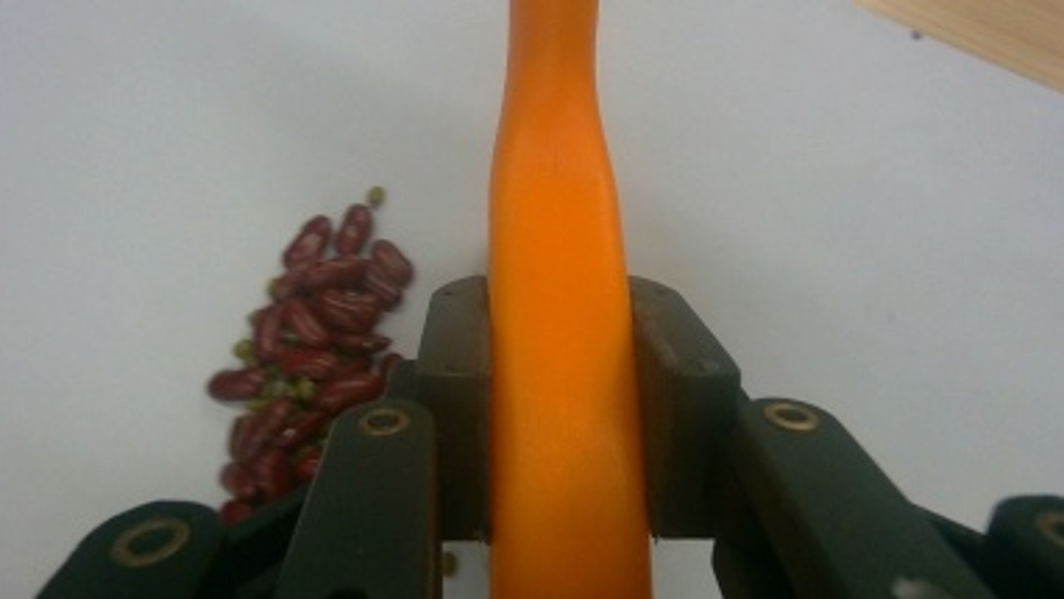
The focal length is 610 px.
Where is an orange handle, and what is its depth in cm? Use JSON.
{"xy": [569, 550], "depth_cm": 7.2}
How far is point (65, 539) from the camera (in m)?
0.136
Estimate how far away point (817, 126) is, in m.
0.201
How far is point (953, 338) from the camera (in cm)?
18.1
